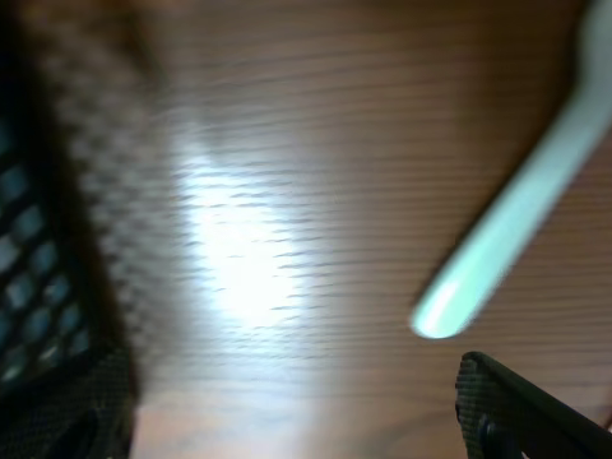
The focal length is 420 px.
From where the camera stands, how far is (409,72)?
122mm

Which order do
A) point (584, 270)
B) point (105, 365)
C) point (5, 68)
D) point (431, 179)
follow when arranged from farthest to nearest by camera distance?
point (584, 270) → point (431, 179) → point (5, 68) → point (105, 365)

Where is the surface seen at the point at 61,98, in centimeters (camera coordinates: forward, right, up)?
(12.0, -7.3, 3.9)

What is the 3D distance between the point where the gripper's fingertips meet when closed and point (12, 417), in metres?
0.053

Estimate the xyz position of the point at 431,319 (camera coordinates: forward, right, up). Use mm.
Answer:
(174, 52, -37)

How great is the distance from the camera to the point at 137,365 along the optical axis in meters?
0.182

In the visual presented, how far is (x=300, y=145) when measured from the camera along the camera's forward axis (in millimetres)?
132

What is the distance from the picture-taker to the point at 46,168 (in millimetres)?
126

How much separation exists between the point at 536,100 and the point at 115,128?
0.425 feet

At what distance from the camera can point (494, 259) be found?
15.9 cm

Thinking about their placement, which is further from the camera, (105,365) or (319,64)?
(319,64)

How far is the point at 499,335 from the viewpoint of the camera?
0.593ft

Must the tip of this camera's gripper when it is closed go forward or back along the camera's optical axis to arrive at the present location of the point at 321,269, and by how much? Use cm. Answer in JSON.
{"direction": "forward", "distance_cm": 6.3}

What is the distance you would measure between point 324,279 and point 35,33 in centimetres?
12.2

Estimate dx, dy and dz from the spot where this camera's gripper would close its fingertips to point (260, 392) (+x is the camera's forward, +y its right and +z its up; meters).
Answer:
(0.100, -0.017, -0.042)

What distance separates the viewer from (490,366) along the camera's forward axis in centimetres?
8.5

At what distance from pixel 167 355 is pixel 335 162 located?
11.3 centimetres

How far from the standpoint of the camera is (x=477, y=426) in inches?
3.45

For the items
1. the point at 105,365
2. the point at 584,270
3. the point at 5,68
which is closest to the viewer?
the point at 105,365

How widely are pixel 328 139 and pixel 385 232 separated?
41mm

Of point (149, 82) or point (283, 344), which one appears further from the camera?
point (283, 344)

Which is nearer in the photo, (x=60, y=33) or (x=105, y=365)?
(x=105, y=365)

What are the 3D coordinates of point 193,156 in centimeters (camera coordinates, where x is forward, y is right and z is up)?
(13.2, -3.6, 2.4)

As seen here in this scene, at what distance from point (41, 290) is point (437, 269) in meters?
0.135

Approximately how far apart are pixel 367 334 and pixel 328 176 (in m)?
0.076

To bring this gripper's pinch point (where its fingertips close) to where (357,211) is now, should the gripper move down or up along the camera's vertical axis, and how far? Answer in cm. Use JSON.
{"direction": "up", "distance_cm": 4.1}

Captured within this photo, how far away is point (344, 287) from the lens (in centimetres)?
16.3
